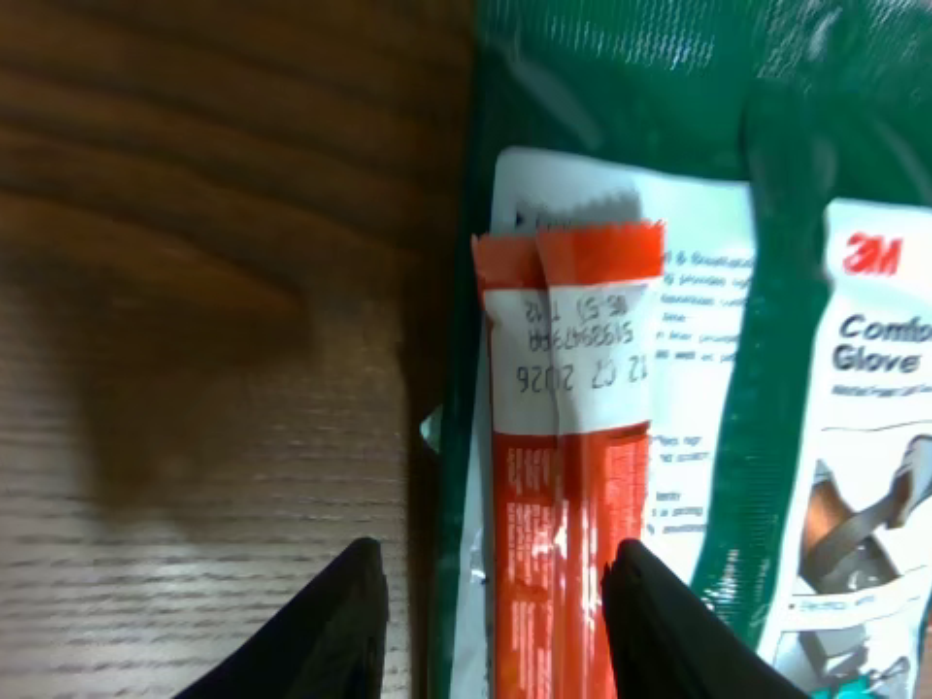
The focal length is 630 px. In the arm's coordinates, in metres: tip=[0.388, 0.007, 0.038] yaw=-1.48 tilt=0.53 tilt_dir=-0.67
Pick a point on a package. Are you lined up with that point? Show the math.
Package: at (797, 350)
Spot straight below the gripper: (445, 531)
Offset right in the picture ~ 0.064 m
Offset up in the picture ~ 0.032 m
Picture right, in the arm's axes = (cos(yaw), sin(yaw)) = (cos(-1.48), sin(-1.48)) = (0.091, -0.996)
Picture up, in the arm's axes = (-sin(yaw), cos(yaw)) = (0.996, 0.091)
Move = offset right * picture right + offset up * picture up = 0.064 * (0.091, -0.996) + 0.032 * (0.996, 0.091) = (0.038, -0.061) m
New position = tip + move = (0.388, 0.007) + (0.038, -0.061) = (0.426, -0.054) m
Distance to move = sqrt(0.038**2 + (-0.061)**2) = 0.072 m
Lined up (within 0.02 m)? 0.072 >= 0.02, so no
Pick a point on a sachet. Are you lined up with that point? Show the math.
Sachet: at (567, 389)
Spot straight below the gripper: (445, 531)
Offset right in the picture ~ 0.016 m
Offset up in the picture ~ 0.027 m
Picture right, in the arm's axes = (cos(yaw), sin(yaw)) = (cos(-1.48), sin(-1.48)) = (0.091, -0.996)
Picture up, in the arm's axes = (-sin(yaw), cos(yaw)) = (0.996, 0.091)
Move = offset right * picture right + offset up * picture up = 0.016 * (0.091, -0.996) + 0.027 * (0.996, 0.091) = (0.028, -0.013) m
New position = tip + move = (0.388, 0.007) + (0.028, -0.013) = (0.416, -0.006) m
Distance to move = sqrt(0.028**2 + (-0.013)**2) = 0.031 m
Lined up (within 0.02 m)? 0.031 >= 0.02, so no
